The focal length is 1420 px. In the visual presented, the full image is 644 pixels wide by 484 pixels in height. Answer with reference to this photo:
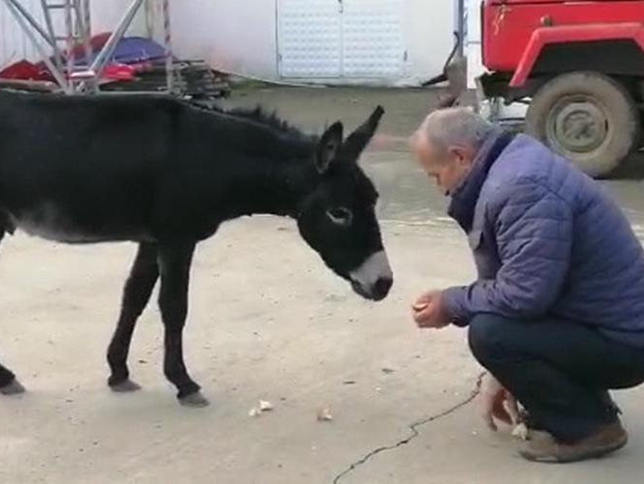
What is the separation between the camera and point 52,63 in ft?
53.2

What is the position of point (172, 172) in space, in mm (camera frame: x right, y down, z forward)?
(-588, -275, 5607)

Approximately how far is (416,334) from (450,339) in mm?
191

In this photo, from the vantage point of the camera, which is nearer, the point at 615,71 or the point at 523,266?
the point at 523,266

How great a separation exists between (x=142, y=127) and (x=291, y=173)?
0.63 metres

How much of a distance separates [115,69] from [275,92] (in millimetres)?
2625

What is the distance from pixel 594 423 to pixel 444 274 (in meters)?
3.09

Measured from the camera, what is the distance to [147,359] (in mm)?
6468

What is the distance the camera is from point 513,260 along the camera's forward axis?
467 centimetres

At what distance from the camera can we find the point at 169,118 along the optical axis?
573 cm

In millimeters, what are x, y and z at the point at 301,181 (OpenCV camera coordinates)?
(-79, -236, 5585)

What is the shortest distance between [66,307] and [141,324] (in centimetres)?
62

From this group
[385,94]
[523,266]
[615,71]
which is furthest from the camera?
[385,94]

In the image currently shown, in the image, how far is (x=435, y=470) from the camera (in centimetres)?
508

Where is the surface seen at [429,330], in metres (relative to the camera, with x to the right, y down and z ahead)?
(0.51, 0.42, 6.80)

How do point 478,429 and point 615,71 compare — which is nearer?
point 478,429

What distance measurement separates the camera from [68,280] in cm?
805

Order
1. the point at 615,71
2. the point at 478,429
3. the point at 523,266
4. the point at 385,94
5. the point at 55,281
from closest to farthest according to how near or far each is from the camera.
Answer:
the point at 523,266, the point at 478,429, the point at 55,281, the point at 615,71, the point at 385,94

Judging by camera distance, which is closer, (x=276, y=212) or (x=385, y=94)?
(x=276, y=212)

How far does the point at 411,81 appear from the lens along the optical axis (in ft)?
64.7

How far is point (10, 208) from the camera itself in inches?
226

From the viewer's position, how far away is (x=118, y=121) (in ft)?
18.8

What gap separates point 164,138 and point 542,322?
5.69ft
